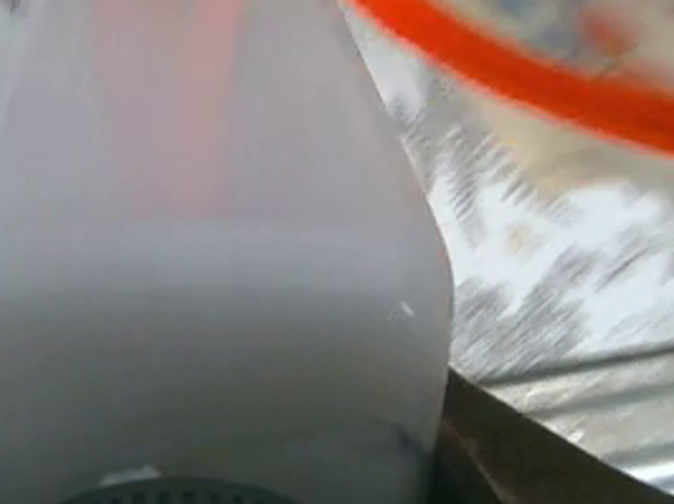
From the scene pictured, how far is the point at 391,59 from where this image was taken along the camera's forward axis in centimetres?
37.9

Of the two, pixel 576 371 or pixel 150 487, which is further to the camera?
pixel 576 371

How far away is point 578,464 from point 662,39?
0.533 ft

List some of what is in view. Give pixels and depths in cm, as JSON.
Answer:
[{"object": "whitish bottle", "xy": [173, 307], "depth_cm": 7.9}]

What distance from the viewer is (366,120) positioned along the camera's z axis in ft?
0.33

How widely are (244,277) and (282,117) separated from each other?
2.4cm

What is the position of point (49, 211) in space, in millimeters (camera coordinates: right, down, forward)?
(-24, -3, 80)

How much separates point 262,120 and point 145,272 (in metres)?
0.03

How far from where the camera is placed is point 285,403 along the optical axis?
0.273 feet

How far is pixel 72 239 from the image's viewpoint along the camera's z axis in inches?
3.06

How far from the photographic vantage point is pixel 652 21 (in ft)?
0.75

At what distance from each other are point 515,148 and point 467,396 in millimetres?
300

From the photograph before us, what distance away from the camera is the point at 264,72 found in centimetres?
10.6

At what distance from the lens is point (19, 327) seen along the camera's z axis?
0.254 ft

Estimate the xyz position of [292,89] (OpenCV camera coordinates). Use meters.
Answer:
(-0.005, -0.017, 0.103)

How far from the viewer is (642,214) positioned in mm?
433
